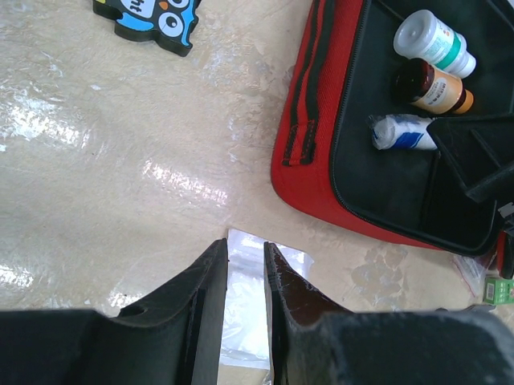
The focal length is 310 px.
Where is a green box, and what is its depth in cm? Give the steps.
Location: (499, 289)
Edge pixels: (498, 277), (498, 304)
Size in pixels = 304 - 277 = 27 px
Real size ≈ 3.8 cm
Depth = focal length * real size / size in pixels = 310 * 3.8 / 27 = 43.6 cm
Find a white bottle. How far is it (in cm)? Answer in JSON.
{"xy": [423, 38], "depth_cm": 31.1}
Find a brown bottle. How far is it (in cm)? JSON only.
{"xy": [432, 90], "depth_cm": 31.4}
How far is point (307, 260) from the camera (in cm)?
30.7
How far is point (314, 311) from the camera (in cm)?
7.1
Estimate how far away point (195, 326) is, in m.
0.08
